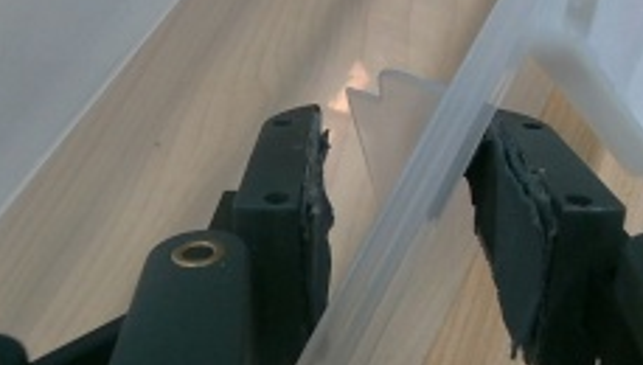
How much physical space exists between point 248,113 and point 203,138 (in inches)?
0.71

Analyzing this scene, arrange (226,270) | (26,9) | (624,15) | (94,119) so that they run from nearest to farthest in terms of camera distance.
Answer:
(226,270), (624,15), (94,119), (26,9)

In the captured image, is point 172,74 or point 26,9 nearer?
point 172,74

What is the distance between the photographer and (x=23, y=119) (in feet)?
0.773

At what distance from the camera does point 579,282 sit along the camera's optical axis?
0.078m

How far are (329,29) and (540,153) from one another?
15.2cm

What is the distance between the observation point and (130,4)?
0.255 m

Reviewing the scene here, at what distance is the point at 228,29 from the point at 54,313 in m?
0.119

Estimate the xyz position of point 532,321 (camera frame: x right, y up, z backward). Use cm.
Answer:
(2.9, -1.9, -8.2)

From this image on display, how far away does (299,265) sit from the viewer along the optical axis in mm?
82

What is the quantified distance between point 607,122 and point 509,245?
0.047 m

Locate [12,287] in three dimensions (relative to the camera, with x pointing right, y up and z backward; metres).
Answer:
(-0.100, -0.034, -0.204)

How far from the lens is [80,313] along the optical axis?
0.639ft

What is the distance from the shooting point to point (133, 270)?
0.651ft

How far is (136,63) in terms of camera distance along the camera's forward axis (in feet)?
0.787

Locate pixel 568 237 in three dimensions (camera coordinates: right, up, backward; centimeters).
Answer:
(3.2, -0.7, -7.6)

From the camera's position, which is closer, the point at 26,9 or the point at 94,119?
the point at 94,119

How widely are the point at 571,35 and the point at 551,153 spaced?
0.022 metres

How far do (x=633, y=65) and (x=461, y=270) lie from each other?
79 mm

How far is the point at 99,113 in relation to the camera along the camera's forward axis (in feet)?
0.758

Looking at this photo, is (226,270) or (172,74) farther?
(172,74)

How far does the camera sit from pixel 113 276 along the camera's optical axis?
19.9 centimetres

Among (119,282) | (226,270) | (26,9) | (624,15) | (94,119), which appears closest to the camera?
(226,270)
